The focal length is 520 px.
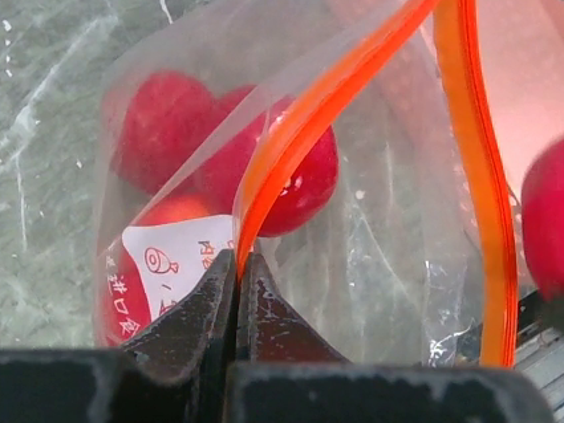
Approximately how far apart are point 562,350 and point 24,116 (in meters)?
0.452

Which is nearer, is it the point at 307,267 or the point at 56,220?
the point at 56,220

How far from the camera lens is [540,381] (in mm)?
433

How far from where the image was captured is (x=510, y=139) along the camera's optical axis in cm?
43.8

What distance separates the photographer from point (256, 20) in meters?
0.374

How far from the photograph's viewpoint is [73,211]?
32.2 centimetres

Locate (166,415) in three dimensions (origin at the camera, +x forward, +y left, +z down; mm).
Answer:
(46, 10, 18)

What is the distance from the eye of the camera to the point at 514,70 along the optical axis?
0.446 m

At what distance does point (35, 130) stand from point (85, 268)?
0.092 m

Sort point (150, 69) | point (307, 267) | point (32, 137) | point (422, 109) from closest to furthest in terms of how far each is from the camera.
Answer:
point (32, 137)
point (150, 69)
point (307, 267)
point (422, 109)

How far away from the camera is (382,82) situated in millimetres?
404

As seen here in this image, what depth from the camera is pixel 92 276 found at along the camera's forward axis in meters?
0.322

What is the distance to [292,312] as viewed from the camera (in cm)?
9.9

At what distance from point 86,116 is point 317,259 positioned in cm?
18.4

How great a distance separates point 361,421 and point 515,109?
0.464 metres

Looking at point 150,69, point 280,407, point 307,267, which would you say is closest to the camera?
point 280,407

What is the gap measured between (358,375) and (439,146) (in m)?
0.405

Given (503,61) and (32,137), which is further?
(503,61)

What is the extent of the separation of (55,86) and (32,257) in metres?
0.109

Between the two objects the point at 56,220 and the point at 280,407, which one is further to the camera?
the point at 56,220

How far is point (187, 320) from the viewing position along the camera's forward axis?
9.4 centimetres

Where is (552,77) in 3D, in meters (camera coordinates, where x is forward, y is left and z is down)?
(0.460, -0.238, -0.118)

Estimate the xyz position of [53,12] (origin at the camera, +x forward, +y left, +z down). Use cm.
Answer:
(32.7, 14.8, -12.9)
